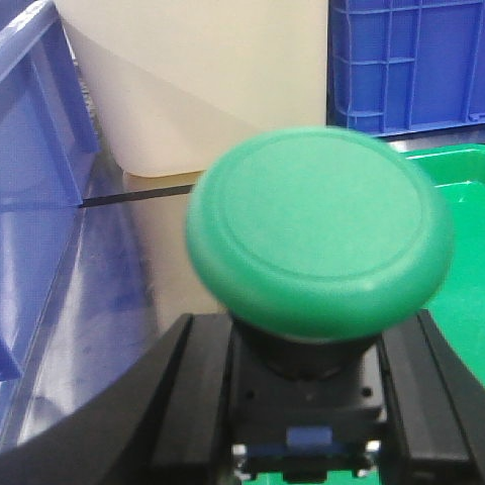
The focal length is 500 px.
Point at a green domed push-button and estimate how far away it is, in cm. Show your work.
Position in the image: (319, 236)
Edges: (187, 234), (452, 234)
Span in pixels = 452 - 187 = 265 px
True span ≈ 4.0 cm
Depth = focal length * true span / span in pixels = 500 * 4.0 / 265 = 7.5 cm
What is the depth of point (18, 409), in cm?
30.5
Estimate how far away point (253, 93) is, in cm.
46.7
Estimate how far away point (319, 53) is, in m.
0.472
